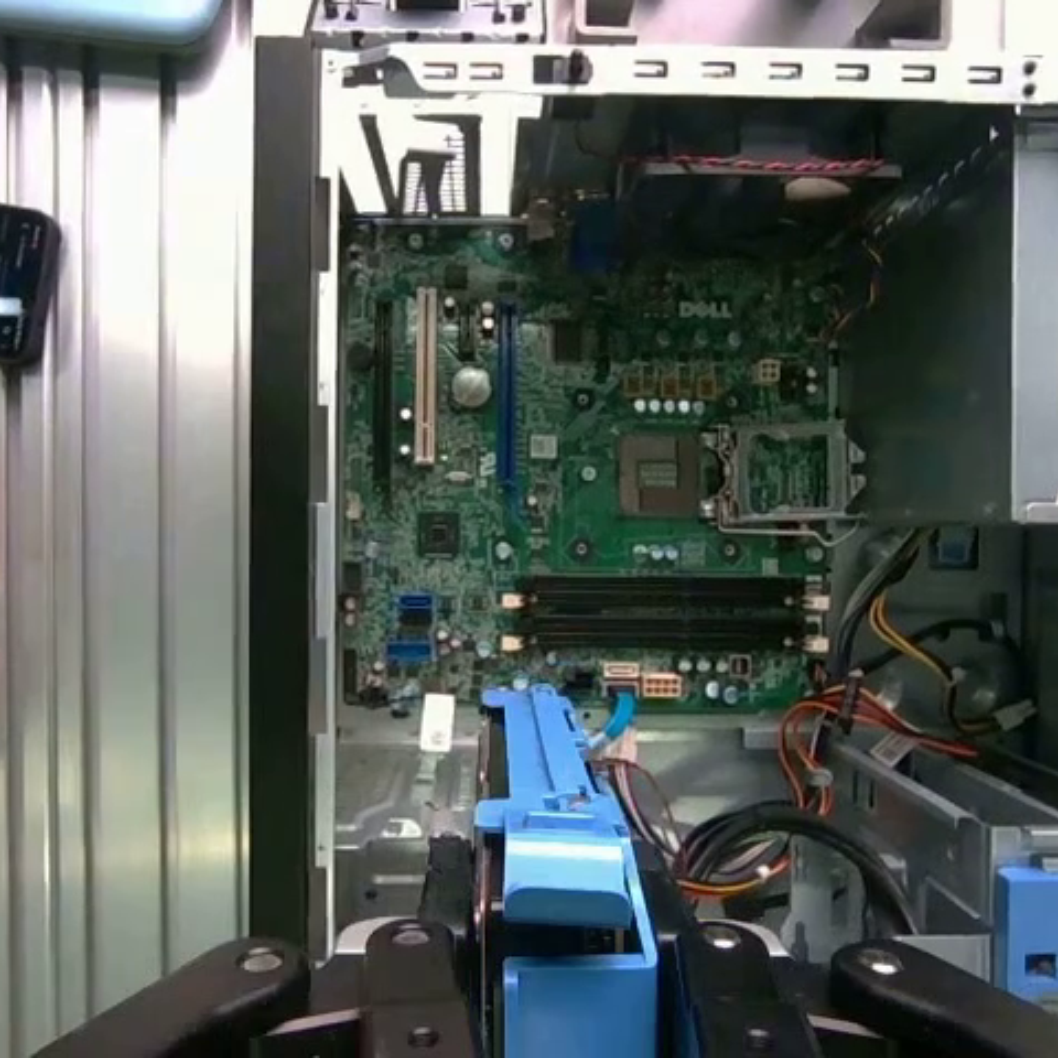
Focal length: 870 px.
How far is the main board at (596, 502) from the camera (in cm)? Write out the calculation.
True span ≈ 22.0 cm
Opposite edges: (595, 696), (598, 253)
Span in pixels = √((598 − 595)² + (696 − 253)²) = 443 px
Distance = focal length × true span / span in pixels = 870 × 22.0 / 443 = 43.2 cm
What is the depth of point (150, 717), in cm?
45.6
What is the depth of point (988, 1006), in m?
0.096
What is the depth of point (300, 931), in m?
0.281
